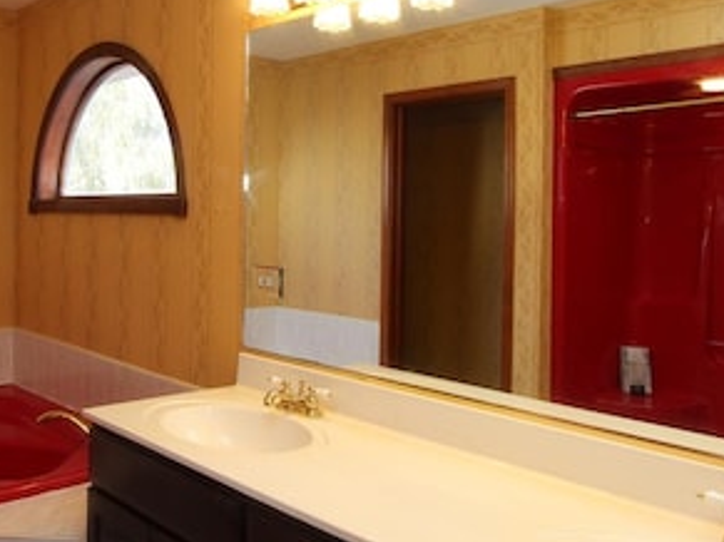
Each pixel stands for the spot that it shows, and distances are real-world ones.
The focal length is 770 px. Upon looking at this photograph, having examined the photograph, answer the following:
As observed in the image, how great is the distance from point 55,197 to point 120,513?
6.09 ft

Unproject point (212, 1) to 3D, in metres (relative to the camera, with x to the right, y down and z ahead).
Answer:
(-0.48, -0.87, 2.39)

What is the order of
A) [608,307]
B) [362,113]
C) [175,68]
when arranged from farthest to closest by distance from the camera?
[175,68]
[362,113]
[608,307]

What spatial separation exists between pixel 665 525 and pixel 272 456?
29.5 inches

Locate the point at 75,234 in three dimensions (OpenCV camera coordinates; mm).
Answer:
(-1214, -152, 3129)

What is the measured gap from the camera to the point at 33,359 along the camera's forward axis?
11.2 ft

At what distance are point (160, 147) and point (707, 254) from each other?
1961 mm

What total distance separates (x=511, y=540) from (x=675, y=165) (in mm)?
738

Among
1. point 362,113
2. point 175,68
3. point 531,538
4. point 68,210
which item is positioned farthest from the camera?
point 68,210

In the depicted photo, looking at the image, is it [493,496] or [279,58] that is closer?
[493,496]

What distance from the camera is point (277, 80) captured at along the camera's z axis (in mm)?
2227

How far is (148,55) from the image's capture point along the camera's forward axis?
2672mm

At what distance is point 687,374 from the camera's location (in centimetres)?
151

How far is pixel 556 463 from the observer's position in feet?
5.23

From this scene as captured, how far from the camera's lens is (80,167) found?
128 inches

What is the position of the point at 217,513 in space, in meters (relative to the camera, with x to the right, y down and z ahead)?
(-0.30, 0.48, 1.58)

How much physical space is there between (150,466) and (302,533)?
1.71ft

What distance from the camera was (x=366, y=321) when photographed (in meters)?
2.05

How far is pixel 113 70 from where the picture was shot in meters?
3.03

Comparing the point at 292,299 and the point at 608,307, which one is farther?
the point at 292,299

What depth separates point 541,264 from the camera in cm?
169

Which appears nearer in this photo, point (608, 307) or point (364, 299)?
point (608, 307)

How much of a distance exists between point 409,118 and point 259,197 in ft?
1.92
